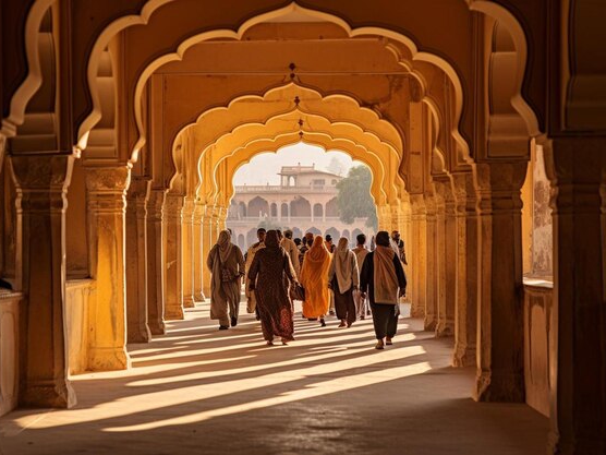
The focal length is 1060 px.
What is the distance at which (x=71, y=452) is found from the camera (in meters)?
6.91

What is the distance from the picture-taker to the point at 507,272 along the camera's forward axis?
906 cm

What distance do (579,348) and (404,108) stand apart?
10.1 metres

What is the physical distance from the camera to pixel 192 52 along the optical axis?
14666 millimetres

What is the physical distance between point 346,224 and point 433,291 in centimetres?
6168

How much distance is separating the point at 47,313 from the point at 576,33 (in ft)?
15.6

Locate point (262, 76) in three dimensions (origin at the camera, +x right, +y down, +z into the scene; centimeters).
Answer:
(-59, -219, 1546)

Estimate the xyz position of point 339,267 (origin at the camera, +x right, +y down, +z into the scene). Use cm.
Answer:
(55, 61, 1618)

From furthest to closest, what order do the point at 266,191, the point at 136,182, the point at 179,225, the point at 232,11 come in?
1. the point at 266,191
2. the point at 179,225
3. the point at 136,182
4. the point at 232,11

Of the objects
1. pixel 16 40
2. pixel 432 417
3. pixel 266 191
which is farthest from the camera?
pixel 266 191

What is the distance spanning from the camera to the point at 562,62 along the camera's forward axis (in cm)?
669

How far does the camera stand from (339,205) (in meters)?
77.7

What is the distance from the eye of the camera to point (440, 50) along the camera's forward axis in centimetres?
948

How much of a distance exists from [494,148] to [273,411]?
9.62 feet

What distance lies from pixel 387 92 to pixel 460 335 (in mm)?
5879

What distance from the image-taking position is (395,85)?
16.2 m

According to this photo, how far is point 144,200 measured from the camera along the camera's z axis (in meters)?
13.7

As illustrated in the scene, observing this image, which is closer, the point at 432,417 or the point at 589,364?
the point at 589,364

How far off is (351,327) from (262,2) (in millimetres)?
8509

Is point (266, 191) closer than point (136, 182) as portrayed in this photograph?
No

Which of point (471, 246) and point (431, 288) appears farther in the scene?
point (431, 288)

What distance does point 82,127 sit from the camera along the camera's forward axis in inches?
338

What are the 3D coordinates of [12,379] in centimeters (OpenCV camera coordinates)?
(-234, 122, 856)
